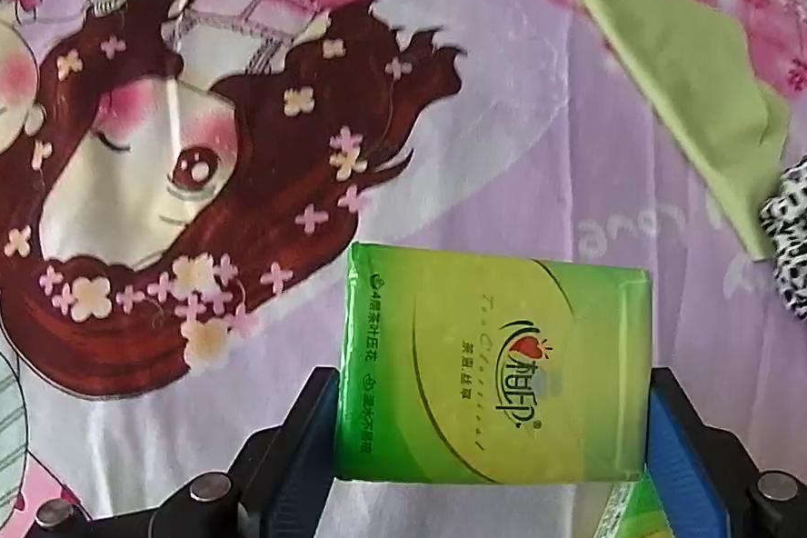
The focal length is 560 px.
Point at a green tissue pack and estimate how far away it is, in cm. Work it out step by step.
Pixel: (482, 371)
Edge pixels: (487, 481), (502, 257)
Size in pixels = sqrt((502 - 487)**2 + (481 - 257)**2) = 225 px
Actual size ~ 4.3 cm
Distance = focal length * actual size / size in pixels = 560 * 4.3 / 225 = 10.7 cm
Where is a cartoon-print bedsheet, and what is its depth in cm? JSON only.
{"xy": [98, 178], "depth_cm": 17.2}
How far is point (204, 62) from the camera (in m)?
0.20
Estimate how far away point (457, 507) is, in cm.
15.6
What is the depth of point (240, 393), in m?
0.16
